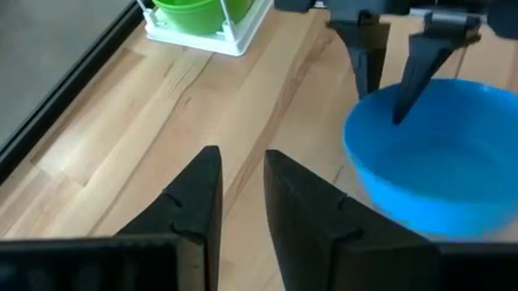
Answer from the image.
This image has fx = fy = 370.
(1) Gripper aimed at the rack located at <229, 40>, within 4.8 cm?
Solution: yes
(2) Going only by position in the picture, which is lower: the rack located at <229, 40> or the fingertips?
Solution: The fingertips are lower in the picture.
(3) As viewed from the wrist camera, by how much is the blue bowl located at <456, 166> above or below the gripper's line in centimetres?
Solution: I'd say 7.7 cm down.
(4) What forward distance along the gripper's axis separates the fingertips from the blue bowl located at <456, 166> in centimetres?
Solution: About 13.0 cm.
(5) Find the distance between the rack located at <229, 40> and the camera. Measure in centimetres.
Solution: Maybe 39.6 cm.
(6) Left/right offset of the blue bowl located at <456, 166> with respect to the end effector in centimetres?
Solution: 16.1 cm to the right to line up with the blue bowl located at <456, 166>.
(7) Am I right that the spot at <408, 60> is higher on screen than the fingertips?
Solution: Yes.
